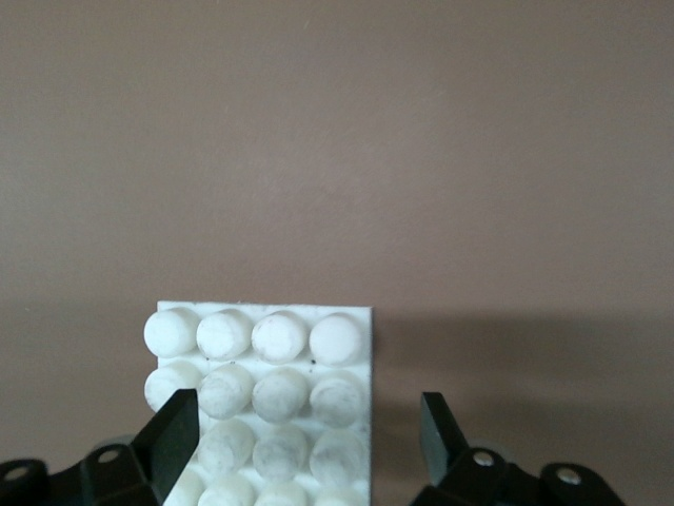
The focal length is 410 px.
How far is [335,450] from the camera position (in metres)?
0.187

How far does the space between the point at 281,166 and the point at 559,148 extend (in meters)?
0.153

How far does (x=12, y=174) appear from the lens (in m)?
0.275

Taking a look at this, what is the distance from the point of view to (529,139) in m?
0.216

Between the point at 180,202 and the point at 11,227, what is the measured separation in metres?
0.128

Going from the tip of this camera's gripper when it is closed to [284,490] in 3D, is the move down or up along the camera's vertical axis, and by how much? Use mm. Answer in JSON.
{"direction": "down", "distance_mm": 50}

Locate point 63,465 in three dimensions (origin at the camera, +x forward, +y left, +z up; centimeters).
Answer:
(26.7, 18.2, -13.9)

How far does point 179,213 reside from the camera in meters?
0.251

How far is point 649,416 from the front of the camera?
20.5 centimetres

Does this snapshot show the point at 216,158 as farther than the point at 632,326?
Yes

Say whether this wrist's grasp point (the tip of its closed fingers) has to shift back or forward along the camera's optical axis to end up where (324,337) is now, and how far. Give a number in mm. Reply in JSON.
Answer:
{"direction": "forward", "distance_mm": 27}

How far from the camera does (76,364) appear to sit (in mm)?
265

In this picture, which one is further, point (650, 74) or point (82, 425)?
point (82, 425)

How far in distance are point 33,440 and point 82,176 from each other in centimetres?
18.0

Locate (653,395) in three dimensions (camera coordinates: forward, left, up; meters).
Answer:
(0.205, -0.159, -0.072)

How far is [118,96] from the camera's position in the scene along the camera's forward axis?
26.0 centimetres

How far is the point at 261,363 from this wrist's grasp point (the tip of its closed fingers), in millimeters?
50

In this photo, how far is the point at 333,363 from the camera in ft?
0.630

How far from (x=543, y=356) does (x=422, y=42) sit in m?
0.184

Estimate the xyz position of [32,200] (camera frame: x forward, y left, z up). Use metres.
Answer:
(0.272, 0.207, 0.036)

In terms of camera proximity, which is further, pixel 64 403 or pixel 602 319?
pixel 64 403

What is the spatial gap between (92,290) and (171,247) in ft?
0.208

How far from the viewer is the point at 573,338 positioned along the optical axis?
0.211 m

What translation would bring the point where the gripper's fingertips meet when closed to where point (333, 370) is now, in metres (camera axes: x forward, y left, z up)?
(0.036, -0.008, 0.003)

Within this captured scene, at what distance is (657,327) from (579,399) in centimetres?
5.3
